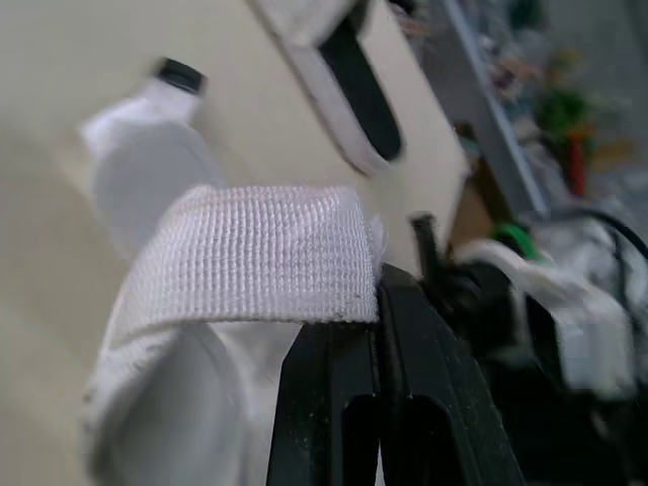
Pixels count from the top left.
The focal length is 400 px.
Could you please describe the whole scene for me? A black gripper is close to a white woven strap that loops up from a pale tabletop, where other white items with black parts are lying. On the right, beyond the table's edge, there is a blurry clutter of objects, including a white and black item, something green and something red.
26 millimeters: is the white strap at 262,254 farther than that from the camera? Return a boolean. True
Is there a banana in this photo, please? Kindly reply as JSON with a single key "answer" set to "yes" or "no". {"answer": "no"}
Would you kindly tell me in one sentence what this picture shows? It shows a close-up of a black gripper at a looped white woven band above a pale table, with blurred clutter in the background.
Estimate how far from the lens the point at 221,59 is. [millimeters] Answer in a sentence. It's roughly 223 millimeters from the lens.
